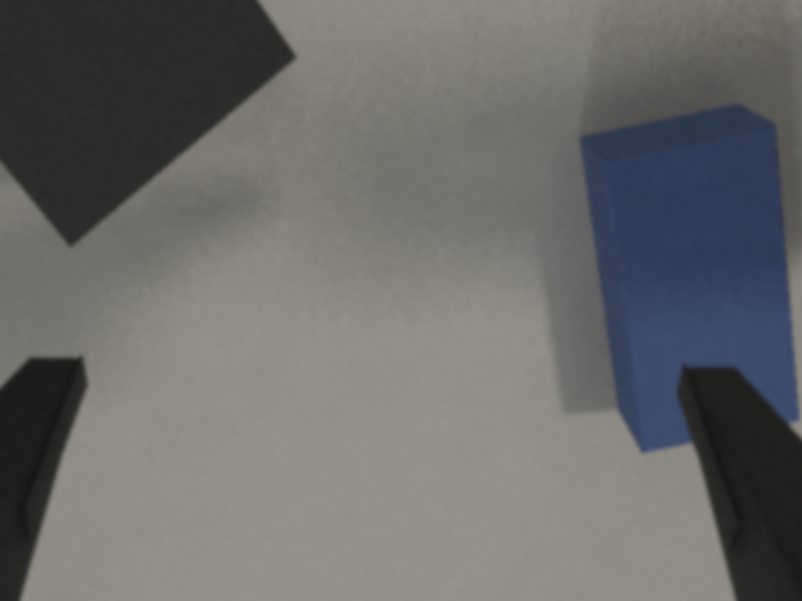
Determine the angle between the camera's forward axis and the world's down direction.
about 23°
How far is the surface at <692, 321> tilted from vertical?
about 90°
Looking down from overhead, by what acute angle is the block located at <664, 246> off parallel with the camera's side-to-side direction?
about 79°
